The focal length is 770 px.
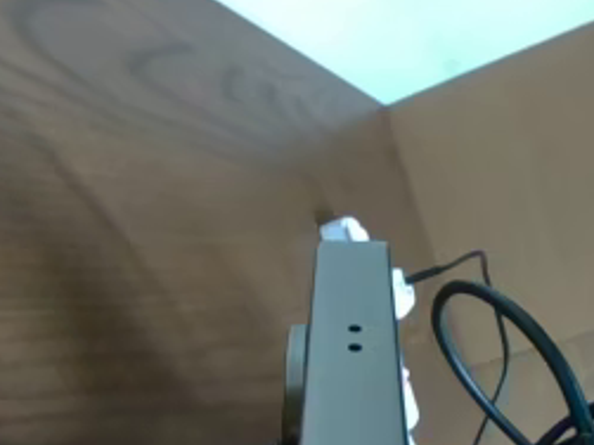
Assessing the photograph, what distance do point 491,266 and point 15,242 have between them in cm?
84.3

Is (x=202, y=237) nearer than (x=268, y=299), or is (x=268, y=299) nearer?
(x=202, y=237)

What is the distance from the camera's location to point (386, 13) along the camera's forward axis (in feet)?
2.80

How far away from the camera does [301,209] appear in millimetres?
726

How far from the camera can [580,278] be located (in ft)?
3.44

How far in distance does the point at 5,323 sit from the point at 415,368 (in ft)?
1.97

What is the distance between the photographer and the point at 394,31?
2.996 ft

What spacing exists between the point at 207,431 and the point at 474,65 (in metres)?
0.80

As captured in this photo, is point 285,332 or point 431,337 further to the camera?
point 431,337

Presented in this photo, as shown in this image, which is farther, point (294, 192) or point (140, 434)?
point (294, 192)

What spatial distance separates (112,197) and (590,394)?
0.81 meters

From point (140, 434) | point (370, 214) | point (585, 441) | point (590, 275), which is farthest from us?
point (590, 275)

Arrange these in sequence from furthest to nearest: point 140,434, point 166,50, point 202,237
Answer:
1. point 166,50
2. point 202,237
3. point 140,434

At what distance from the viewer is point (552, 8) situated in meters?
0.97

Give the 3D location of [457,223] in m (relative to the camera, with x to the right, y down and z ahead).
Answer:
(0.240, 0.002, 1.127)

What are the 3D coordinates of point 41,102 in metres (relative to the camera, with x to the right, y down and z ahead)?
(-0.137, -0.065, 0.429)

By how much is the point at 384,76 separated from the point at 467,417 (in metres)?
0.47

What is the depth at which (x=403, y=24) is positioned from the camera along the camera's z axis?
0.90m

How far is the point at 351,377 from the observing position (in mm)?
95

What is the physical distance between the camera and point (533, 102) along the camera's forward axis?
1082 mm

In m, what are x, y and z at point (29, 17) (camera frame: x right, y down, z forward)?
(-0.149, -0.115, 0.445)

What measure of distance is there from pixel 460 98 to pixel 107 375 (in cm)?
84.8

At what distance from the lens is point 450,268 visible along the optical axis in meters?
1.12
